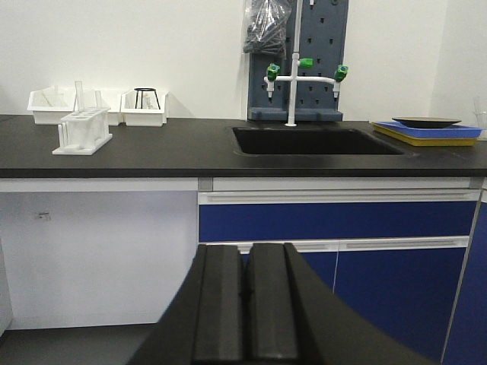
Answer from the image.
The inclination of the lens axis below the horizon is 20 degrees.
